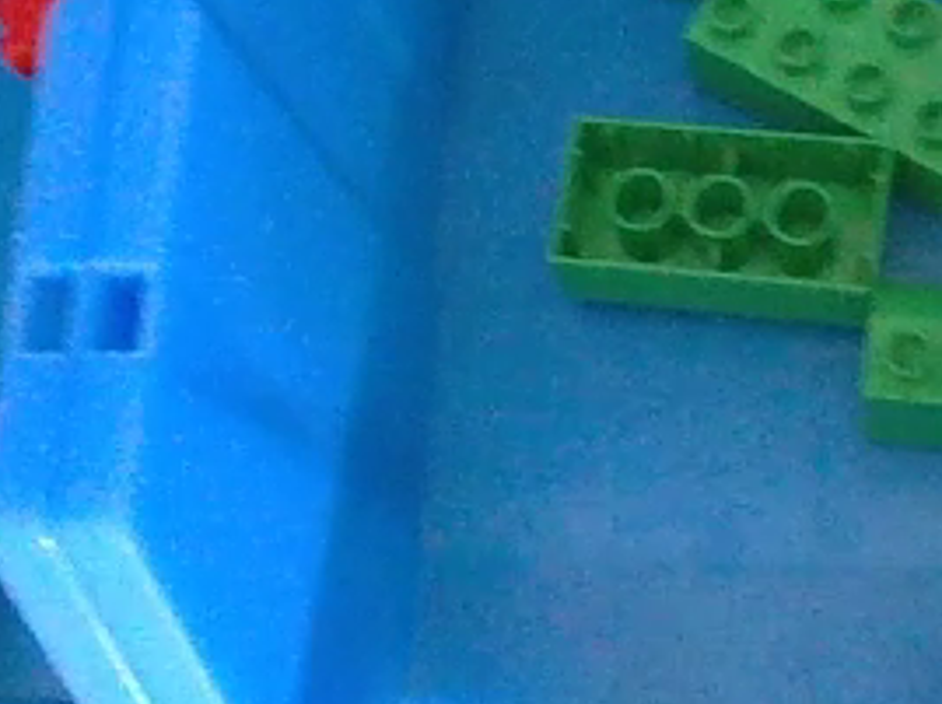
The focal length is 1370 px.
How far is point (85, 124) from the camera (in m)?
0.189
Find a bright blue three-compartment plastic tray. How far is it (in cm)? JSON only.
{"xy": [372, 530], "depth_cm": 26.2}
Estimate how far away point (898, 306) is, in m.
0.251
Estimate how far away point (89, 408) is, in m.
0.181
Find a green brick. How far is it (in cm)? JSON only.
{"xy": [684, 215], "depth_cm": 27.5}
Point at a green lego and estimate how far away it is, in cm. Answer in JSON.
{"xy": [814, 40], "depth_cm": 27.1}
